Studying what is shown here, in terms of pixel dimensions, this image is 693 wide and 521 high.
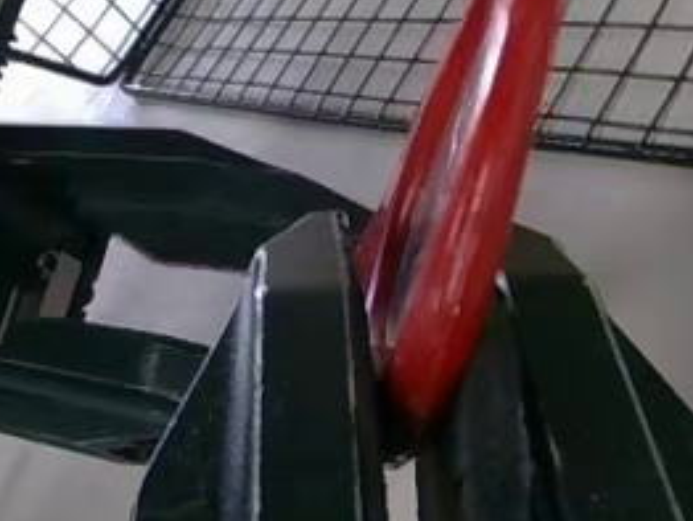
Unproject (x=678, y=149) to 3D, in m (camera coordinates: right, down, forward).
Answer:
(0.059, -0.020, 0.191)

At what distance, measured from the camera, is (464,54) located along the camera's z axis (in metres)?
0.07

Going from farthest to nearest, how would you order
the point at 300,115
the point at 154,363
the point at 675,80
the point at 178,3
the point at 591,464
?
1. the point at 178,3
2. the point at 300,115
3. the point at 675,80
4. the point at 154,363
5. the point at 591,464

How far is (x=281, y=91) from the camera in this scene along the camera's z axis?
11.15 inches

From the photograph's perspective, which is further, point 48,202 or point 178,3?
point 178,3

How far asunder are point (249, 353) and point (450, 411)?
0.046 feet

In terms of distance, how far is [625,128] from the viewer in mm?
203

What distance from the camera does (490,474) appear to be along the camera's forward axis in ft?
0.22

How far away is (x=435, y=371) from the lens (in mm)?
70

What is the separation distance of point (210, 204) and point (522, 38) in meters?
0.10

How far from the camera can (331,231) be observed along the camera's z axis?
8.6 cm

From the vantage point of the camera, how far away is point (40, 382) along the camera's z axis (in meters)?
0.15

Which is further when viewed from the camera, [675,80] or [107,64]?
[107,64]

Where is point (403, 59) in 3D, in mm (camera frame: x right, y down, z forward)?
(14, -49, 255)

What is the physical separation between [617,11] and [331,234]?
154 mm

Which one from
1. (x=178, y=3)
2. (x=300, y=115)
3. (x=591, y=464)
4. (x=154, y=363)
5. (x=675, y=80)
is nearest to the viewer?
(x=591, y=464)

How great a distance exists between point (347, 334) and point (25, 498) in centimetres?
21.4

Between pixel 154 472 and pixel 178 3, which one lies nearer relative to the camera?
pixel 154 472

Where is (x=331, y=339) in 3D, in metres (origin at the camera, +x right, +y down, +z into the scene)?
(-0.001, 0.005, 0.072)

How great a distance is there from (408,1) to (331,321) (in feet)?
0.67

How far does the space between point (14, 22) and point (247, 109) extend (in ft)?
0.40

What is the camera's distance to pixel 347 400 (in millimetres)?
67

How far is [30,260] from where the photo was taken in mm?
174
